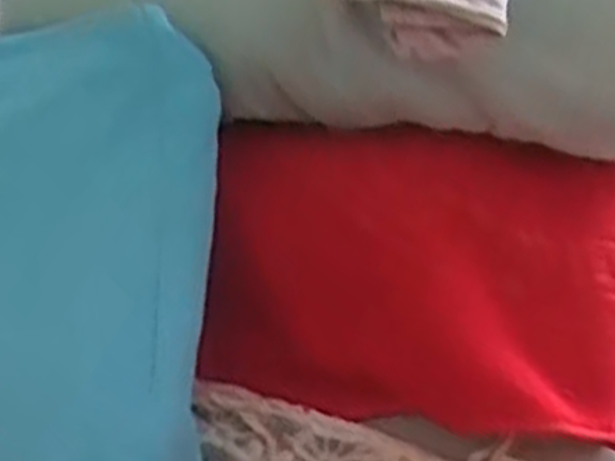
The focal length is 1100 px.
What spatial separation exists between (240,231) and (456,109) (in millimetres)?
119

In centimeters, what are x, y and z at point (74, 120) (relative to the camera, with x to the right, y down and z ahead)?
(-10.5, -5.0, 49.7)

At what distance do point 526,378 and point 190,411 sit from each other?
0.508ft

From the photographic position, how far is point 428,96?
525 mm

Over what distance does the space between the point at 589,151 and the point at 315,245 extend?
15.0 cm

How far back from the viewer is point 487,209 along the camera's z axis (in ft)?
1.65

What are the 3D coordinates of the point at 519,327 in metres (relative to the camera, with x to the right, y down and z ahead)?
(0.093, 0.043, 0.482)

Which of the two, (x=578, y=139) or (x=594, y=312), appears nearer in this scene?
(x=594, y=312)

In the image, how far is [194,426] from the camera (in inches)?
20.35

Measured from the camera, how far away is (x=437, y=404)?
0.47 meters

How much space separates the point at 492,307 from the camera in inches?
19.18

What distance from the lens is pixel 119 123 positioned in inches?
19.50

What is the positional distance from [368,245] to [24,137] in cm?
16.5

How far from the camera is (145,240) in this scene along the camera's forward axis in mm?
495

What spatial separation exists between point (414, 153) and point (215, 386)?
0.15 meters

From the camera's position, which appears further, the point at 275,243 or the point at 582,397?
the point at 275,243

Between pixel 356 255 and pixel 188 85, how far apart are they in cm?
11.2

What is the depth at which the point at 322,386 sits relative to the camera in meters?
0.51

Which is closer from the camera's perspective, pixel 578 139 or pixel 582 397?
pixel 582 397

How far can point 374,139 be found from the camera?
0.53 metres

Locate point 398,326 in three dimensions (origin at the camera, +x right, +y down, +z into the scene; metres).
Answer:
(0.040, 0.043, 0.490)
